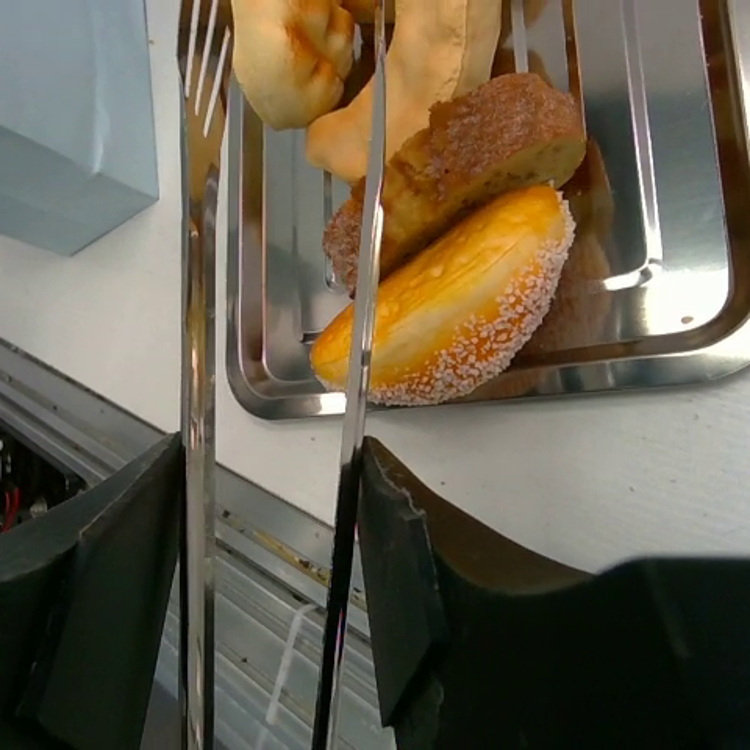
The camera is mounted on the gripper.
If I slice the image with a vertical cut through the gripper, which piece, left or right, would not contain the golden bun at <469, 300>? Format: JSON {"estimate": "left"}
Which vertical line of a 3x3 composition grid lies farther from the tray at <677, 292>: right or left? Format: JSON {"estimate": "left"}
